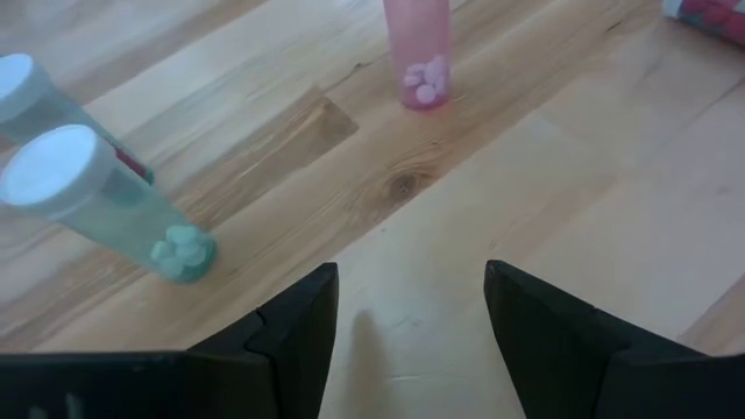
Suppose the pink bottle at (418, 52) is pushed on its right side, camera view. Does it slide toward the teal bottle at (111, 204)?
yes
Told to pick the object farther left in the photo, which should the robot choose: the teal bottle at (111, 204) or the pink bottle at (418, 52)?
the teal bottle
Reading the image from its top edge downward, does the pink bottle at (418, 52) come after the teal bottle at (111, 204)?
no
